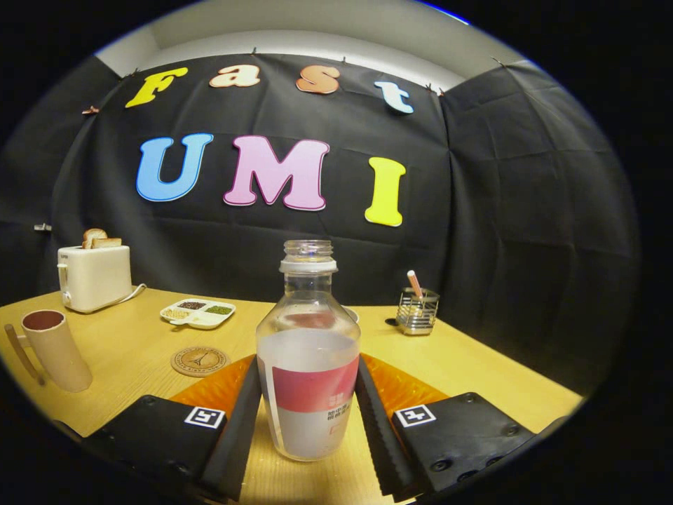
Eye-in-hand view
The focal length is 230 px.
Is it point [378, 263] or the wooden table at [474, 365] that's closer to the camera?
wooden table at [474, 365]
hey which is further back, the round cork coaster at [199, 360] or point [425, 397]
round cork coaster at [199, 360]
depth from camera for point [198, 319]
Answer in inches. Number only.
14.2
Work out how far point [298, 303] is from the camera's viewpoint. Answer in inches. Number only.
4.5
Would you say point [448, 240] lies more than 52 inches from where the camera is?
nope
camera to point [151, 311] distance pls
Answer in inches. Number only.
14.9
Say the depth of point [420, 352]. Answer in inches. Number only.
14.6
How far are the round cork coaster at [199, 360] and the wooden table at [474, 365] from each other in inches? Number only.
17.1
